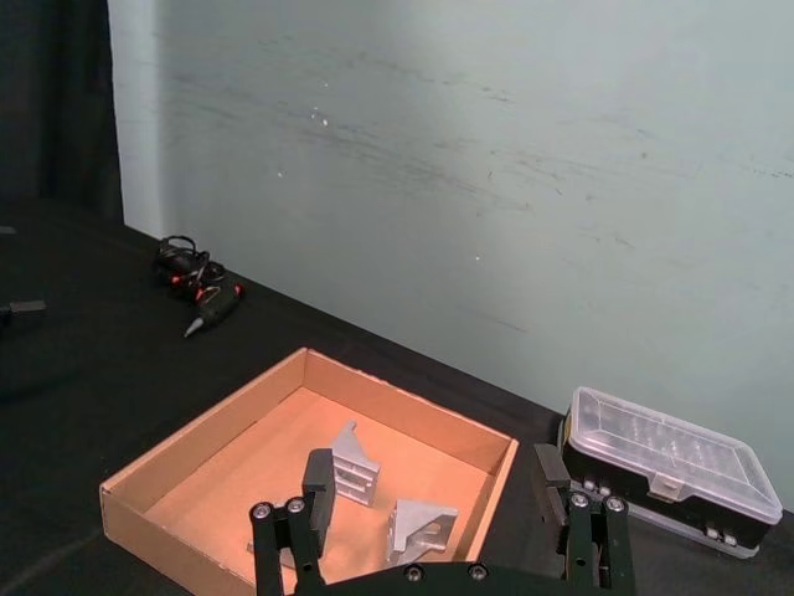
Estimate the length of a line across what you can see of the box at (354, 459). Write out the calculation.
Real span ≈ 27.7 cm
Edges: (101, 501), (502, 435)
Span in the image = √((502 − 101)² + (501 − 435)²) = 406 px
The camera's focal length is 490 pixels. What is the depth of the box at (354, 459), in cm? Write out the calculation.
Depth = focal length × real span / span in the image = 490 × 27.7 / 406 = 33.4 cm
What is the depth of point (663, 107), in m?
0.606
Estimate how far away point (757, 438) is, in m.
0.672
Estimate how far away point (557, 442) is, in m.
0.459
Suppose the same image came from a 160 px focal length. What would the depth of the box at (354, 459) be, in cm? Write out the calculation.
Depth = focal length × real span / span in the image = 160 × 27.7 / 406 = 10.9 cm
